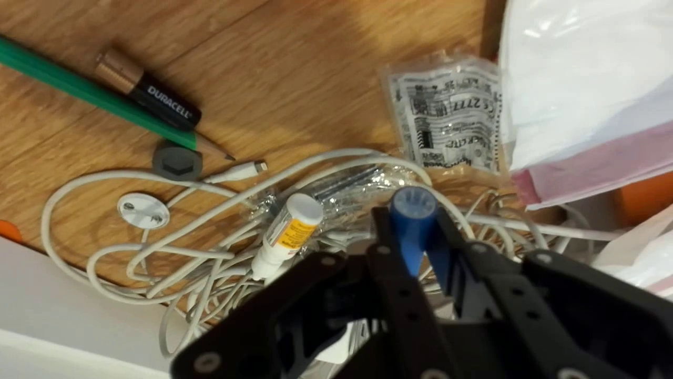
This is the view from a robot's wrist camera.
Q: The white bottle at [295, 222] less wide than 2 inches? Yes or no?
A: Yes.
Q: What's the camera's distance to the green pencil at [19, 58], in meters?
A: The camera is 0.165 meters from the green pencil at [19, 58].
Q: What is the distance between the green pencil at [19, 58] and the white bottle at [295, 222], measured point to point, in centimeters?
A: Around 15.5 centimeters, point to point.
